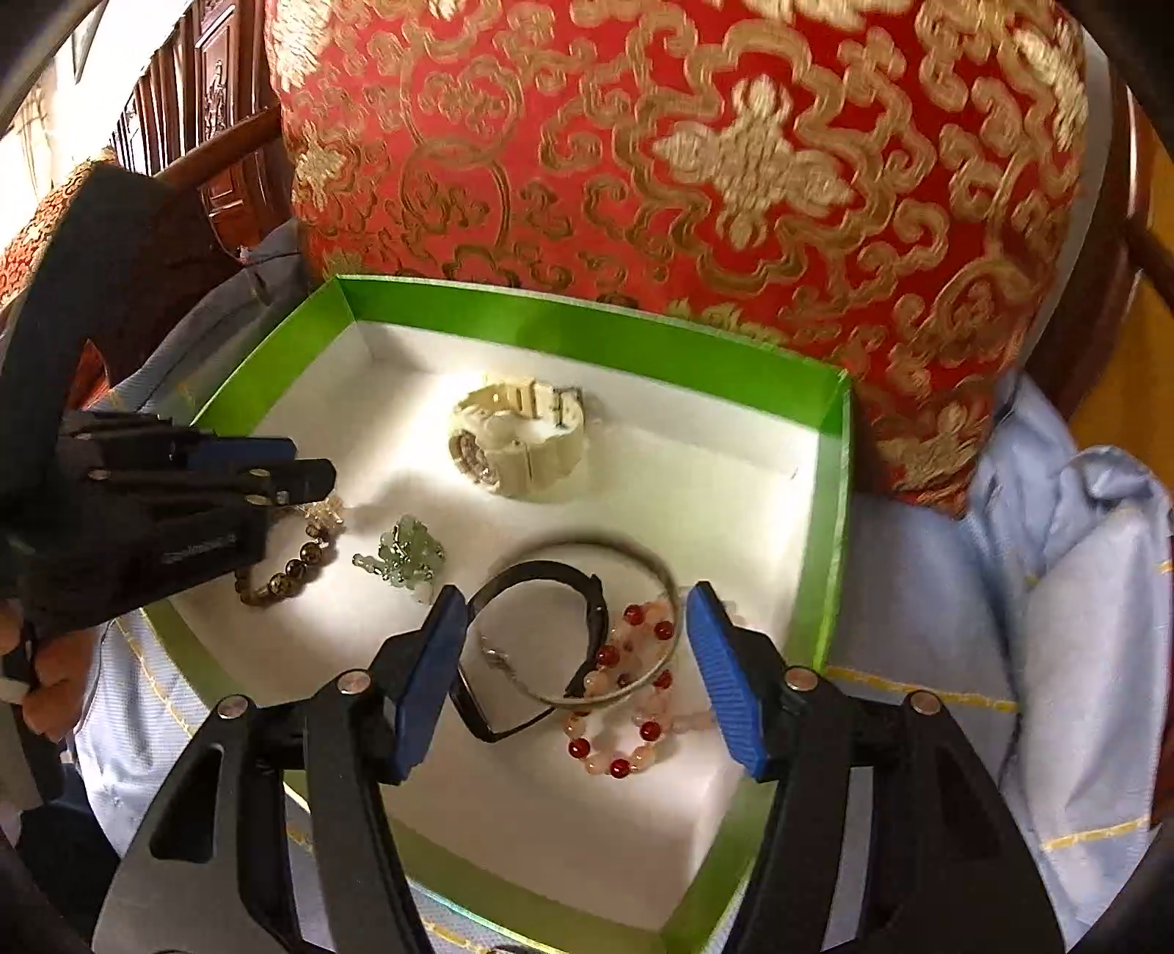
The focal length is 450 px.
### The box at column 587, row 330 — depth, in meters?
approximately 0.187 meters

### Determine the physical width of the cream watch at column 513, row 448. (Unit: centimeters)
approximately 6.2 centimeters

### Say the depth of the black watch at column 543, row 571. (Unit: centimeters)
approximately 16.8 centimeters

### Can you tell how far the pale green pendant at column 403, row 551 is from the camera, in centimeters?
approximately 18.7 centimeters

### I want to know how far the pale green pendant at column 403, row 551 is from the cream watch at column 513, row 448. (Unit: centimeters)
approximately 6.8 centimeters

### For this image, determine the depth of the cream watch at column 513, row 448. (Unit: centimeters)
approximately 18.2 centimeters

